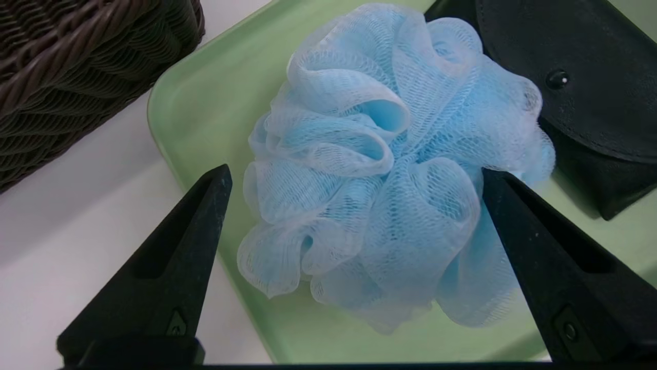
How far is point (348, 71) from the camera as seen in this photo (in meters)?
0.115

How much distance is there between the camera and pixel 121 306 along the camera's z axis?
67 mm

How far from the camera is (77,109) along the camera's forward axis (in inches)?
7.82

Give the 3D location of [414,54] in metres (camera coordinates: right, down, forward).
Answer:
(0.032, -0.048, 0.121)

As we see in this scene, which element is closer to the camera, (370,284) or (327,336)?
(370,284)

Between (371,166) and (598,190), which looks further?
(598,190)

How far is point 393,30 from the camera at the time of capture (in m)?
0.123

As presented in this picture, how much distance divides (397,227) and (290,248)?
4.2 centimetres

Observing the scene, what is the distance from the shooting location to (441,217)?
116 mm

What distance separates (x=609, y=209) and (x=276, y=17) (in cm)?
23.5

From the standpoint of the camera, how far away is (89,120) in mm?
221

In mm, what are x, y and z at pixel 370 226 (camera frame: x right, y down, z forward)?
(16, 15, 124)

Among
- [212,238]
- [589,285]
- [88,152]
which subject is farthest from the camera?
[88,152]

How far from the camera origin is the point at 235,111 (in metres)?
0.224

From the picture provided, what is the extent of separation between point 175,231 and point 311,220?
4.8 cm

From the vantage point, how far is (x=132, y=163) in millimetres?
233

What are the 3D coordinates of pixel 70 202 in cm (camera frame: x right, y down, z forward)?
(-18.6, 1.1, 23.6)

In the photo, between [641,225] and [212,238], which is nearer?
[212,238]

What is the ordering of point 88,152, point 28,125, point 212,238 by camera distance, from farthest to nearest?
point 88,152 > point 28,125 > point 212,238

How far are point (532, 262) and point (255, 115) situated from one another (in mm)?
182

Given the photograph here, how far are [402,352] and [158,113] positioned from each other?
8.68 inches

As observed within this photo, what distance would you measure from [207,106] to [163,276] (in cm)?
17.7

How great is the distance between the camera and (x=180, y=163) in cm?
22.4
